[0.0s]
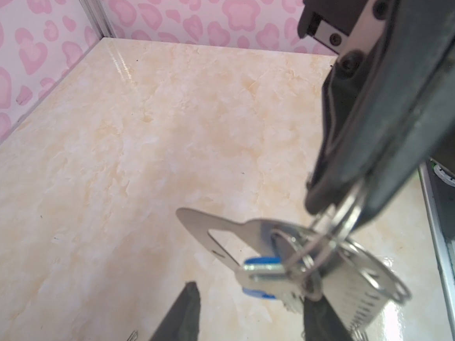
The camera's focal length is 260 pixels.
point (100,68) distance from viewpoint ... 60.5 cm
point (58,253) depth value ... 37.9 cm
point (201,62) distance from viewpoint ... 57.7 cm
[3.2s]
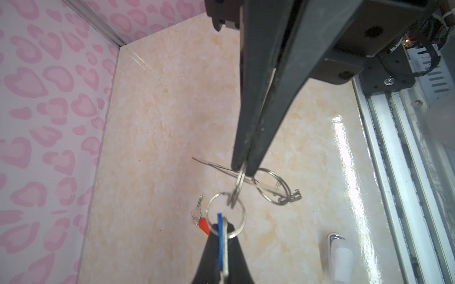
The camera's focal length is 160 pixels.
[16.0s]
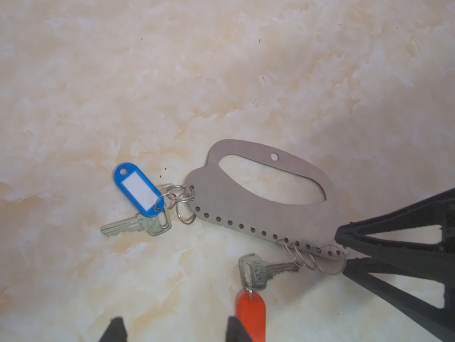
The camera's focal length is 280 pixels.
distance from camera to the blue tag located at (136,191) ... 21.2 cm
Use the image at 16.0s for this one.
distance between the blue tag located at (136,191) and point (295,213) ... 14.0 cm
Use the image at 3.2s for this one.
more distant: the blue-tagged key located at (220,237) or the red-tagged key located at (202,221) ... the red-tagged key
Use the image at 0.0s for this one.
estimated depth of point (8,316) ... 34.5 cm
